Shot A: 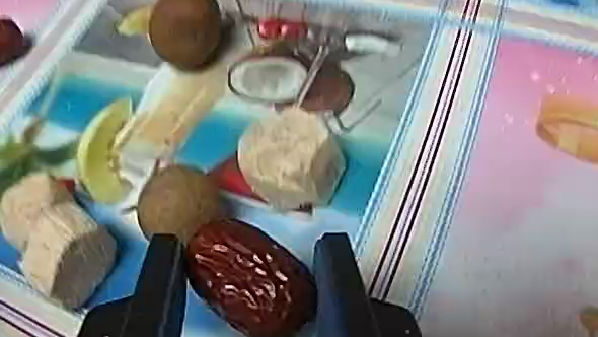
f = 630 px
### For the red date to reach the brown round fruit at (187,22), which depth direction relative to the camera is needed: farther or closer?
Farther.

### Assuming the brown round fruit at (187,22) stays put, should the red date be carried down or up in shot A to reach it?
Up.

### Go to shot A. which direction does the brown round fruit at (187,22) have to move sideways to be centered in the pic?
Right.

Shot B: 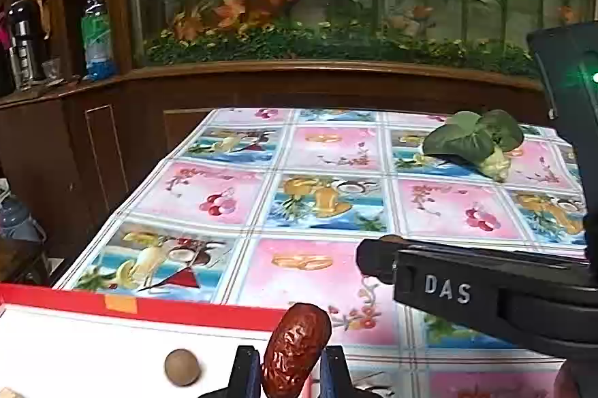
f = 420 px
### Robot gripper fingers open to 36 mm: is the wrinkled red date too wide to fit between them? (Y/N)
N.

